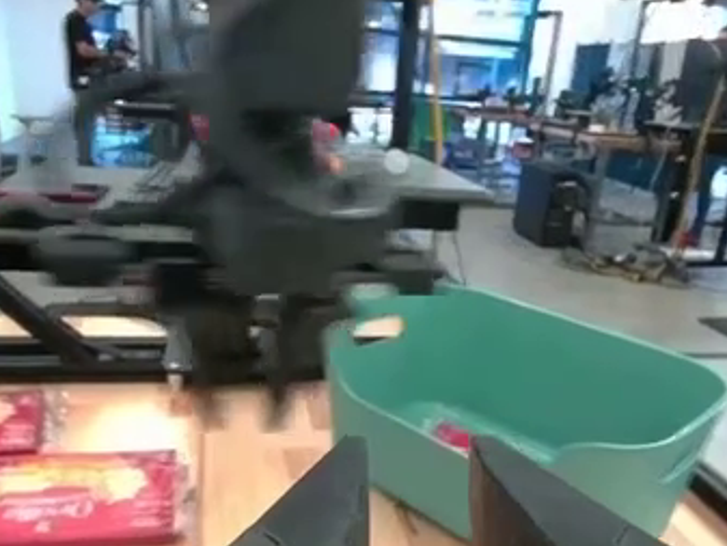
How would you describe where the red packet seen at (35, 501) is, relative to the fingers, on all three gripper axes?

Left by 0.225 meters, down by 0.204 meters, forward by 0.298 meters.

